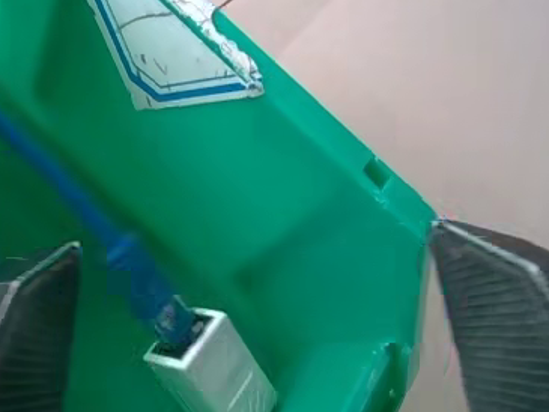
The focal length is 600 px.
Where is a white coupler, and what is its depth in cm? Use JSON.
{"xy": [212, 379], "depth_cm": 16.3}
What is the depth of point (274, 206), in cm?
15.8
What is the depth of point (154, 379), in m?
0.18
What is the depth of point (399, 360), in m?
0.16
